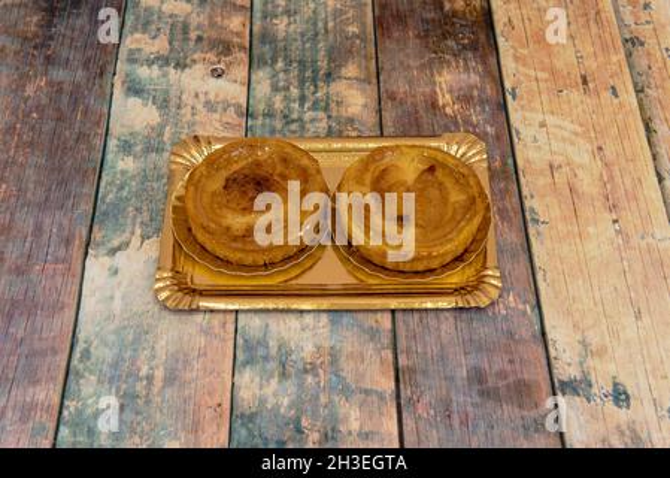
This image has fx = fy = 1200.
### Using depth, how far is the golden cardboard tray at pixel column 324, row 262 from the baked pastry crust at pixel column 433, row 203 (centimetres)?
About 8.1 cm, straight-line.

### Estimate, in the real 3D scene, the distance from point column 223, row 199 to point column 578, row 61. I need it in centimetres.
Just about 31.8 cm.

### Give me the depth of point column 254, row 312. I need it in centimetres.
It's 79.1 cm away.

